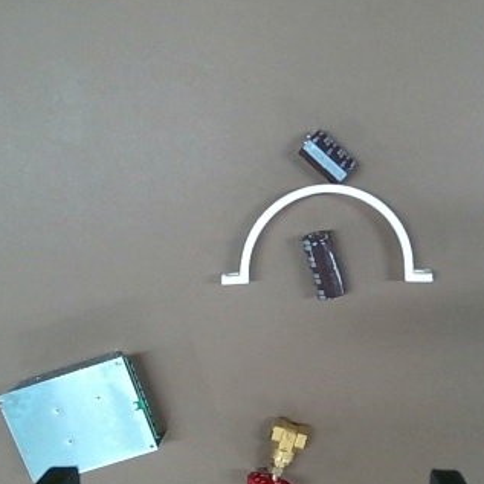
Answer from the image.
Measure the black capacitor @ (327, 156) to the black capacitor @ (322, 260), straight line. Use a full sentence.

The 3D distance between the black capacitor @ (327, 156) and the black capacitor @ (322, 260) comes to 9.6 cm.

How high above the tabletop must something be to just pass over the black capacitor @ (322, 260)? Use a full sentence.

The top of the black capacitor @ (322, 260) is 2.0 cm above the tabletop.

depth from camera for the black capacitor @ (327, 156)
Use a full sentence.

The range from the camera to the black capacitor @ (327, 156) is 53.1 cm.

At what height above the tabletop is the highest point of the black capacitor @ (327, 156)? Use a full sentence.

The top of the black capacitor @ (327, 156) is 3.0 cm above the tabletop.

